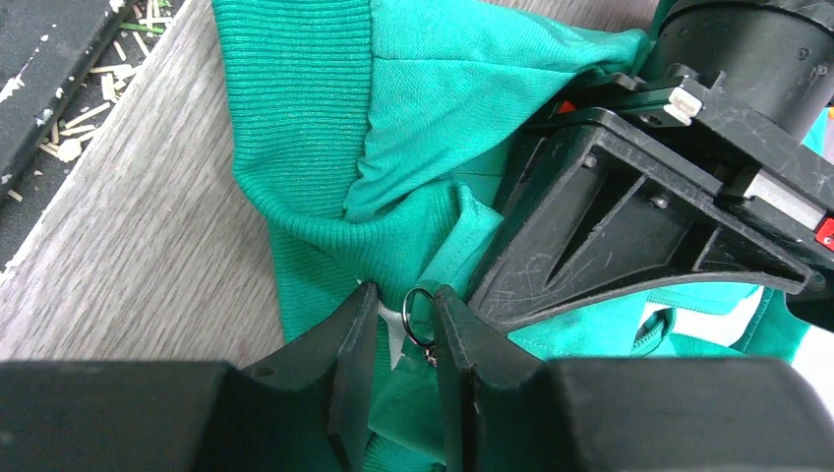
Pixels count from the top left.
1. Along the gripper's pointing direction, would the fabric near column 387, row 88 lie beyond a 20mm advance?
Yes.
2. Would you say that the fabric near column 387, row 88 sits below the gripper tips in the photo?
No.
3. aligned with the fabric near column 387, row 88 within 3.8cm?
No.
